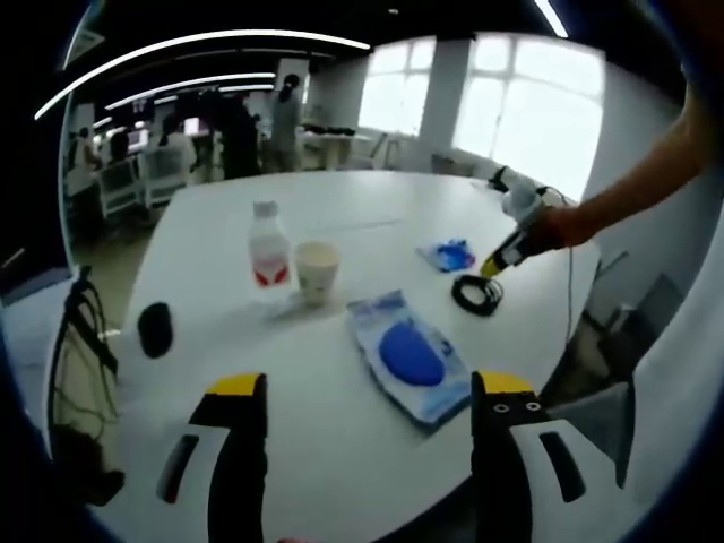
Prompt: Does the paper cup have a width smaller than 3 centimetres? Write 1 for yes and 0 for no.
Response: 0

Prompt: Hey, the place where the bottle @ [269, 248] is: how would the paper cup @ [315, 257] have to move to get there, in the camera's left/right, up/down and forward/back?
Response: left 4.3 centimetres, up 0.8 centimetres and back 6.7 centimetres

